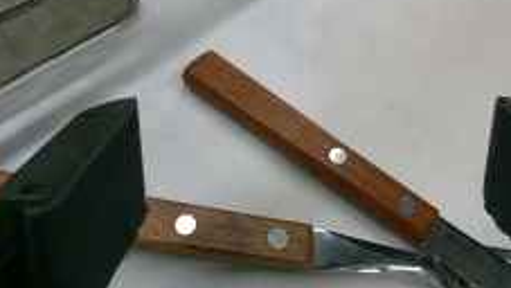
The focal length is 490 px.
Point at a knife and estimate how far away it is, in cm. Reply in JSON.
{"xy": [214, 77], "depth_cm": 17.4}
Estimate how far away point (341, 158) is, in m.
0.162
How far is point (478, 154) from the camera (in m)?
0.185
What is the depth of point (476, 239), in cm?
15.5
